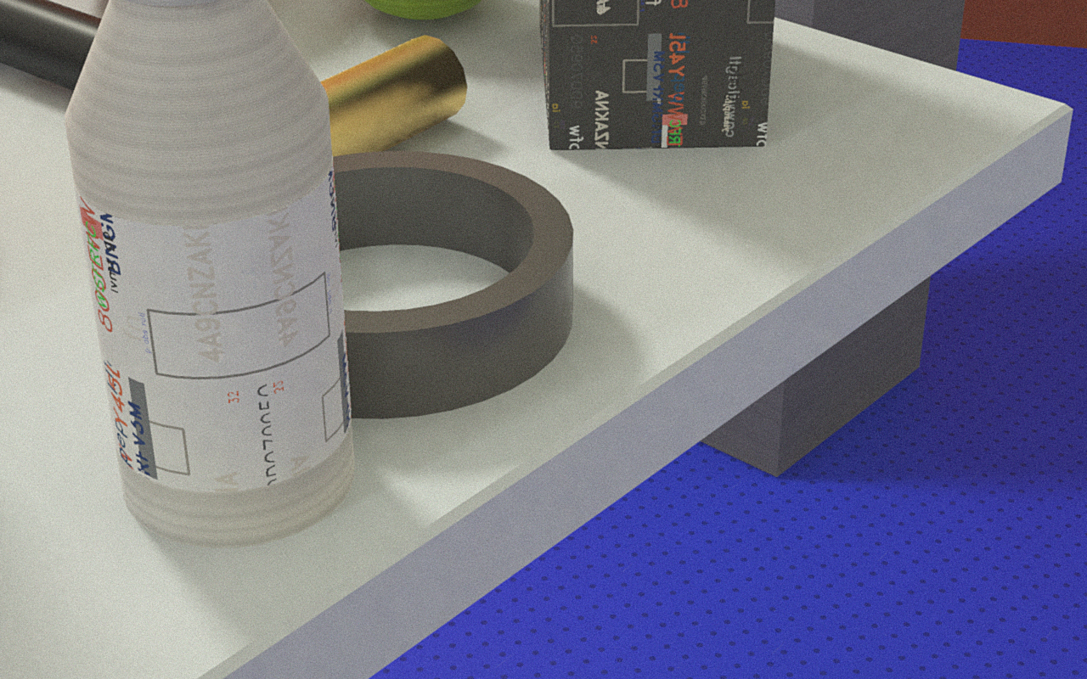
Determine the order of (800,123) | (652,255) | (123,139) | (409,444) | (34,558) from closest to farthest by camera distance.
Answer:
(123,139) < (34,558) < (409,444) < (652,255) < (800,123)

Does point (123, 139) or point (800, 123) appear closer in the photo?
point (123, 139)

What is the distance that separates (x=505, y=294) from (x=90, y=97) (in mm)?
121

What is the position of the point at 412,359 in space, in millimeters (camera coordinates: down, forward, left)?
(5, 423, 31)

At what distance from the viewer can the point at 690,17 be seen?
0.532 meters

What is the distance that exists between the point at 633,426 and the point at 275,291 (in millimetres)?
116

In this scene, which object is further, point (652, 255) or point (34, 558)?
point (652, 255)

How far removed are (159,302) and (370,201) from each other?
5.67 inches

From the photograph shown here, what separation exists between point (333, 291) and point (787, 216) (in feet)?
0.594

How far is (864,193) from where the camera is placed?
0.529 m

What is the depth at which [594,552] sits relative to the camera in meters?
1.802

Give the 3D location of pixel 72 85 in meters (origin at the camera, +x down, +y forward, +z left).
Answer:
(-0.081, 0.578, 0.150)

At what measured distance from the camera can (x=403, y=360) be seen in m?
0.423

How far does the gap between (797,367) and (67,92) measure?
259 millimetres

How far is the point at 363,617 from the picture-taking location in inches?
15.20

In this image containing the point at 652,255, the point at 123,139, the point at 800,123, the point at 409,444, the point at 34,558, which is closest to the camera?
the point at 123,139

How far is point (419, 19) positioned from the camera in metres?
0.637

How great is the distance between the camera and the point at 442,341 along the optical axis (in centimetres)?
42.3

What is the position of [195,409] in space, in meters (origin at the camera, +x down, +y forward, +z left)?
(0.014, 0.371, 0.071)

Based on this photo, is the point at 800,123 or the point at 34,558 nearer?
the point at 34,558

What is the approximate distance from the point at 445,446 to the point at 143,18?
0.422 ft

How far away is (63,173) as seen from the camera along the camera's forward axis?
1.779ft

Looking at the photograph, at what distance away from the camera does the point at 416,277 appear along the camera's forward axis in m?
0.489
